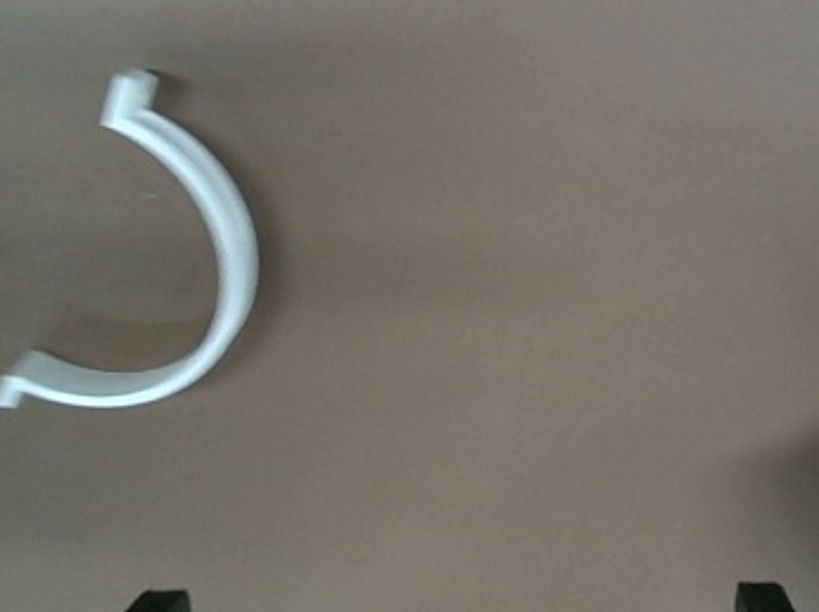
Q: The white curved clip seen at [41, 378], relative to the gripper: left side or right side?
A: I'm going with left.
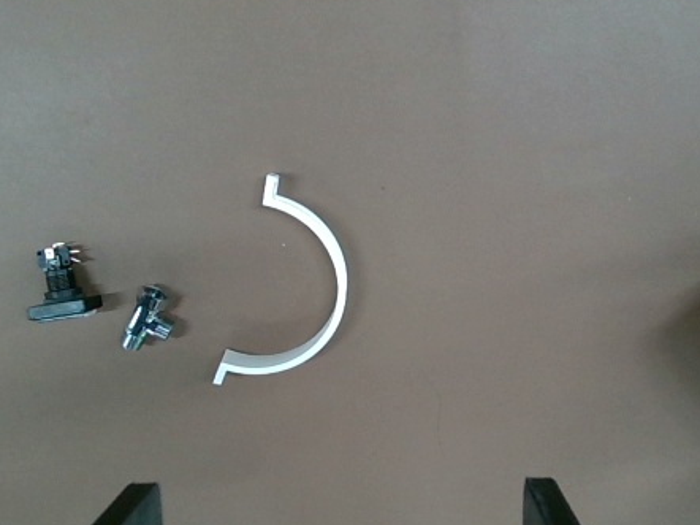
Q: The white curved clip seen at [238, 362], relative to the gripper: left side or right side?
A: I'm going with left.
